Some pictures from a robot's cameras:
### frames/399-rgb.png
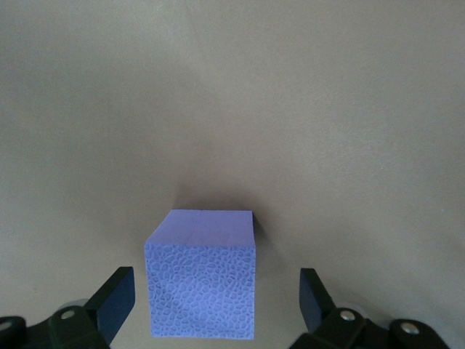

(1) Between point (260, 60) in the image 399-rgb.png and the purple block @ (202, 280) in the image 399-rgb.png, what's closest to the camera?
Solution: Closer: the purple block @ (202, 280) in the image 399-rgb.png
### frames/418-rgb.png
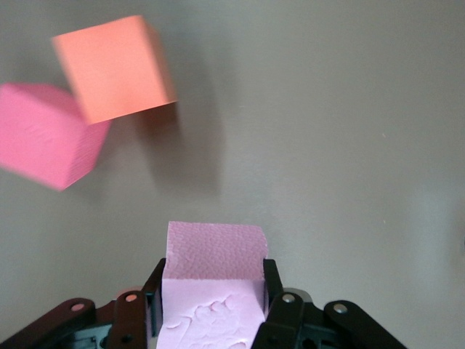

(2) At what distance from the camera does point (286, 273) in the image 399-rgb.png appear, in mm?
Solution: I'd estimate 214 millimetres.
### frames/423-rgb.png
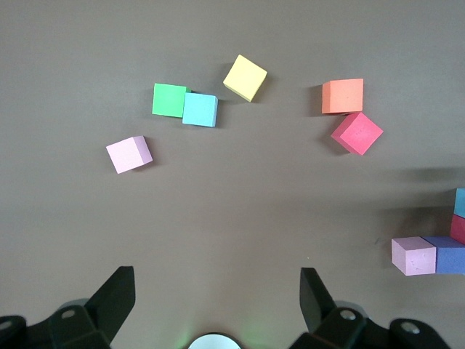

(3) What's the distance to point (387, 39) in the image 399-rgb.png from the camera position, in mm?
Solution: Depth: 179 millimetres.
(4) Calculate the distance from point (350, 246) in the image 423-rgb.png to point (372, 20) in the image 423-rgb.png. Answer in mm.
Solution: Around 487 millimetres, point to point.
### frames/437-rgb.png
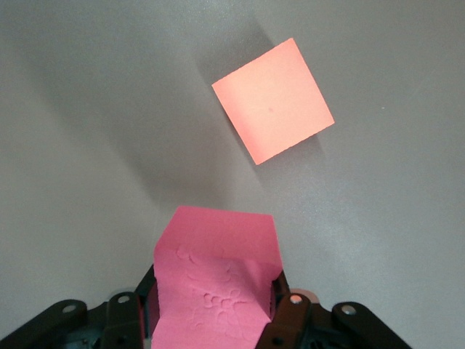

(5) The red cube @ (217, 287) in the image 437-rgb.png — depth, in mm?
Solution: Looks like 135 millimetres.
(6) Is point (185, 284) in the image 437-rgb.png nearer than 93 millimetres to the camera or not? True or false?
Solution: false
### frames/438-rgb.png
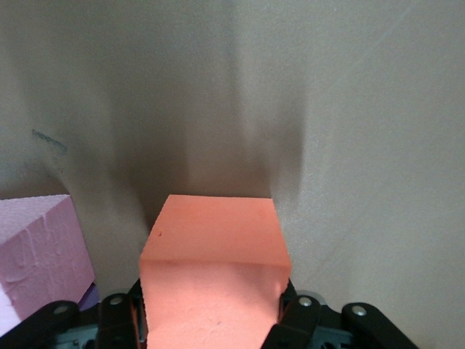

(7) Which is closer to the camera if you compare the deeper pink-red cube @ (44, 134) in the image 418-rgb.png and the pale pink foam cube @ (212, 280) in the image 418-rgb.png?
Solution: The pale pink foam cube is closer.
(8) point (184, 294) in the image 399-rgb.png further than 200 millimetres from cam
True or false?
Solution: false
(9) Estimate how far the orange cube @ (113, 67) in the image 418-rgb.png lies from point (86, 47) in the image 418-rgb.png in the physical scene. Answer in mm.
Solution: About 21 millimetres, straight-line.
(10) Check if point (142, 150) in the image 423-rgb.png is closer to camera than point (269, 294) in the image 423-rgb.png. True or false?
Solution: true
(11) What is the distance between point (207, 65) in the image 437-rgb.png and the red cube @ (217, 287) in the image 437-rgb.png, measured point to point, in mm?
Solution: It's about 178 millimetres.
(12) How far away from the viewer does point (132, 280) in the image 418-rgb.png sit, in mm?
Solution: Depth: 317 millimetres.
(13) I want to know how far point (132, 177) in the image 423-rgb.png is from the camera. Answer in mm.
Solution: I'd say 642 millimetres.
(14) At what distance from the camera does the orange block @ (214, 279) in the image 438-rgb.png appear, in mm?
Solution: The camera is 111 millimetres from the orange block @ (214, 279) in the image 438-rgb.png.
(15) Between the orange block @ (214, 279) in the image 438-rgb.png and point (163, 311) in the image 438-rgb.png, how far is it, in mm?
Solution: Around 27 millimetres.
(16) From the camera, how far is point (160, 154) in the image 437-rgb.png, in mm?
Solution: It's 253 millimetres away.
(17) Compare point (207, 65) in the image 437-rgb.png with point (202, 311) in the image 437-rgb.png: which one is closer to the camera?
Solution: It's point (202, 311) in the image 437-rgb.png.
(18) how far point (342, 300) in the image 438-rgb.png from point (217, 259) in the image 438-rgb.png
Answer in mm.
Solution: Around 131 millimetres, point to point.
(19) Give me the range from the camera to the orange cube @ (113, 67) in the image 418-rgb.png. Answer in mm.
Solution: About 196 millimetres from the camera.
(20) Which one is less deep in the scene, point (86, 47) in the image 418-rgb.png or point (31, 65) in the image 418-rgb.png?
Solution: Point (86, 47) in the image 418-rgb.png is nearer.
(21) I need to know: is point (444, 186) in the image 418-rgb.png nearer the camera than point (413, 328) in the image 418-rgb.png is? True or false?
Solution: true
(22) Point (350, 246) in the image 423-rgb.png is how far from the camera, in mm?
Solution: 654 millimetres, roughly.
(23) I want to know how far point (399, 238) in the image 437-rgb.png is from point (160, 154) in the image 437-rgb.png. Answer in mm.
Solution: My estimate is 240 millimetres.
